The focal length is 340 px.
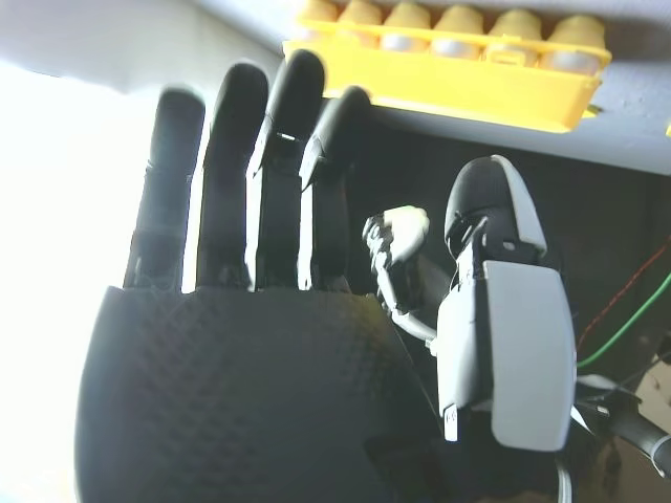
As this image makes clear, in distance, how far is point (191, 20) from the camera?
1.311ft

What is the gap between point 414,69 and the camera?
29.0 centimetres

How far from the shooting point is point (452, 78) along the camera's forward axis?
0.280m

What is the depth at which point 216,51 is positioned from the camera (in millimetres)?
435

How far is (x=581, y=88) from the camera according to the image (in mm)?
240

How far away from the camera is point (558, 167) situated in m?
0.613

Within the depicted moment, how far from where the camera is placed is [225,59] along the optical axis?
0.447 metres

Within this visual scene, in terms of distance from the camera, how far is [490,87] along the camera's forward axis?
271 mm

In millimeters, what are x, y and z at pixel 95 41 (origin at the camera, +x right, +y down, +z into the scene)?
(-257, -243, 334)

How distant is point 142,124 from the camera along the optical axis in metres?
0.396

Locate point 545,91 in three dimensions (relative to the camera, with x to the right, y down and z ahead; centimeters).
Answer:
(16.5, -14.2, 25.5)
